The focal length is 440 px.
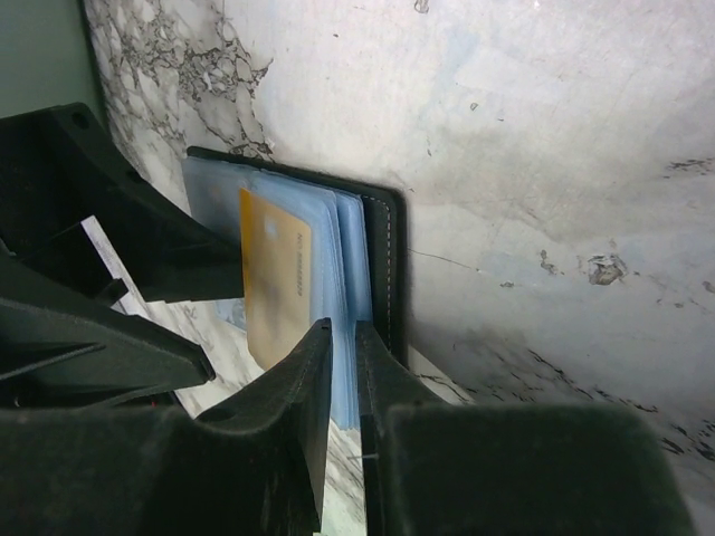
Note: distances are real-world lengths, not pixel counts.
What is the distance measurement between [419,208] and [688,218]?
65 millimetres

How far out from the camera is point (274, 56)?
156 millimetres

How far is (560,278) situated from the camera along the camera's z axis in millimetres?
100

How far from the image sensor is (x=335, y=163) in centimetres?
14.8

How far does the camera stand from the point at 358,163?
0.140 meters

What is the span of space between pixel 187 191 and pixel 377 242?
147 millimetres

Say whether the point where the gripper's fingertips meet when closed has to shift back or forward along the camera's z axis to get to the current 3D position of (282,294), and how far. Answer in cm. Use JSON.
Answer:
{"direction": "forward", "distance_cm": 2.5}

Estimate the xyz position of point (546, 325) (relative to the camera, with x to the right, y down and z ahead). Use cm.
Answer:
(4.5, 1.3, 10.7)

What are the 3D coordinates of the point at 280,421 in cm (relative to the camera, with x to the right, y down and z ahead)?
(-1.2, 2.3, 6.7)

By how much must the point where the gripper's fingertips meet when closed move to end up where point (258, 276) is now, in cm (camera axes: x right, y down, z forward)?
(-3.8, -1.7, 3.9)

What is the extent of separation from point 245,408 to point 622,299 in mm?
78

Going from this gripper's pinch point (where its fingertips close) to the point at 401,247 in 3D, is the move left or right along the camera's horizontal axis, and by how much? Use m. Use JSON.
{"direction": "right", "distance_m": 0.018}

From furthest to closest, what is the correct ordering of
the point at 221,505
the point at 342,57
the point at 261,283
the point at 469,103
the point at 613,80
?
the point at 261,283 > the point at 342,57 > the point at 469,103 > the point at 613,80 > the point at 221,505

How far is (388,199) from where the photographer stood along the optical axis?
0.131 metres

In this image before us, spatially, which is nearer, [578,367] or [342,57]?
[578,367]

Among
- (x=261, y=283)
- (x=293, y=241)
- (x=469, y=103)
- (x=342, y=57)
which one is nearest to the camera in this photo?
(x=469, y=103)

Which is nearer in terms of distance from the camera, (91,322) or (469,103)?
(469,103)

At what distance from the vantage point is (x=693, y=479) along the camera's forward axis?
0.091 metres

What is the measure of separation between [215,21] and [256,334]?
0.447 feet

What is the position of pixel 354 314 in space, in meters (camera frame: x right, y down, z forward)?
(-0.002, 0.014, 0.147)

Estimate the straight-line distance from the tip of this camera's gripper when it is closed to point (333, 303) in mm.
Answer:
10

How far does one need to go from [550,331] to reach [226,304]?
0.629 feet

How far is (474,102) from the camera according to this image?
10.2 centimetres

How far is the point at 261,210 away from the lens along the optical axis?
169 millimetres

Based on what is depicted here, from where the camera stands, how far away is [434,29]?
10.4cm

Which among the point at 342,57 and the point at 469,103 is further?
the point at 342,57

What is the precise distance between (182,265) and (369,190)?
113 mm
